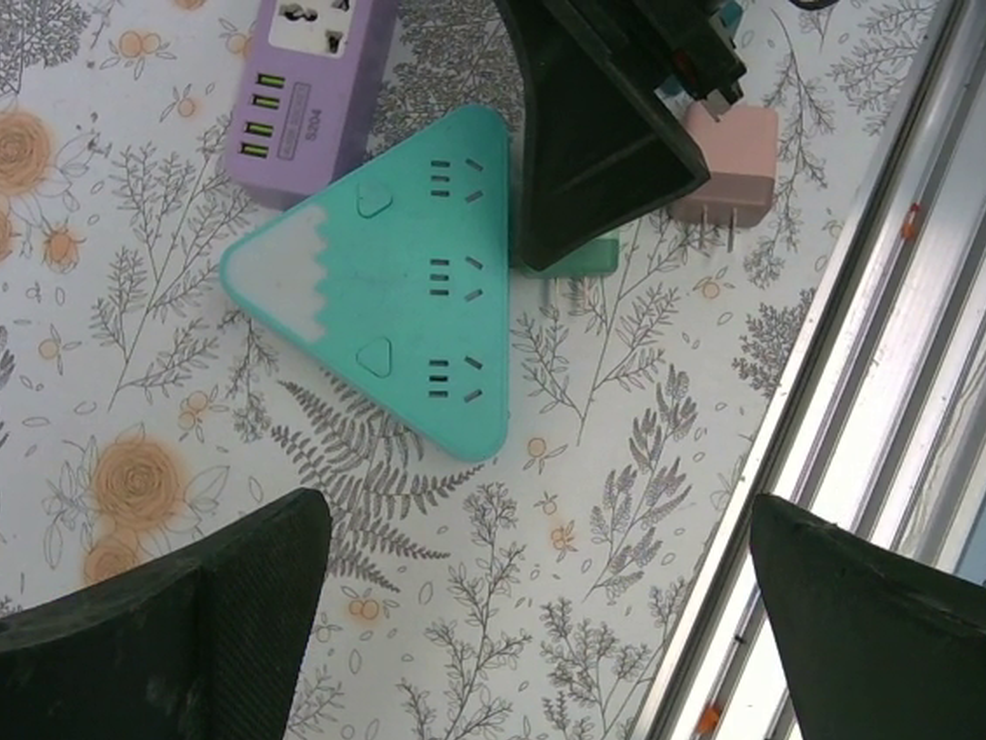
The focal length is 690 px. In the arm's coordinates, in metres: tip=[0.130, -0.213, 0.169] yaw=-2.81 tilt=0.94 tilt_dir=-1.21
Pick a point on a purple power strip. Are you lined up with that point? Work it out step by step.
Purple power strip: at (302, 79)
Spot straight below the gripper: (554, 487)
Offset right in the picture ≈ -0.108 m
Offset up in the picture ≈ 0.176 m
Picture right, in the arm's axes = (cos(yaw), sin(yaw)) = (cos(-2.81), sin(-2.81)) = (-0.946, -0.326)
Picture up, in the arm's axes = (-sin(yaw), cos(yaw)) = (0.326, -0.946)
Move = offset right · picture right + offset up · picture up = -0.108 · (-0.946, -0.326) + 0.176 · (0.326, -0.946) = (0.160, -0.131) m
Goal = tip + move = (0.130, -0.213) + (0.160, -0.131) = (0.290, -0.344) m
Distance to move = √(0.160² + (-0.131)²) = 0.207 m
Lined up (within 0.02 m)? 0.207 ≥ 0.02, so no
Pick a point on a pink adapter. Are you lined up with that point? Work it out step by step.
Pink adapter: at (728, 150)
Spot straight below the gripper: (554, 487)
Offset right in the picture ≈ 0.074 m
Offset up in the picture ≈ 0.143 m
Picture right, in the arm's axes = (cos(yaw), sin(yaw)) = (cos(-2.81), sin(-2.81)) = (-0.946, -0.326)
Picture up, in the arm's axes = (-sin(yaw), cos(yaw)) = (0.326, -0.946)
Move = offset right · picture right + offset up · picture up = 0.074 · (-0.946, -0.326) + 0.143 · (0.326, -0.946) = (-0.023, -0.159) m
Goal = tip + move = (0.130, -0.213) + (-0.023, -0.159) = (0.107, -0.372) m
Distance to move = √((-0.023)² + (-0.159)²) = 0.161 m
Lined up (within 0.02 m)? 0.161 ≥ 0.02, so no
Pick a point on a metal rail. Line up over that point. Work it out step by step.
Metal rail: at (887, 437)
Spot straight below the gripper: (554, 487)
Offset right in the picture ≈ 0.150 m
Offset up in the picture ≈ 0.022 m
Picture right, in the arm's axes = (cos(yaw), sin(yaw)) = (cos(-2.81), sin(-2.81)) = (-0.946, -0.326)
Picture up, in the arm's axes = (-sin(yaw), cos(yaw)) = (0.326, -0.946)
Move = offset right · picture right + offset up · picture up = 0.150 · (-0.946, -0.326) + 0.022 · (0.326, -0.946) = (-0.135, -0.070) m
Goal = tip + move = (0.130, -0.213) + (-0.135, -0.070) = (-0.005, -0.283) m
Distance to move = √((-0.135)² + (-0.070)²) = 0.152 m
Lined up to begin with (within 0.02 m)? 0.152 ≥ 0.02, so no
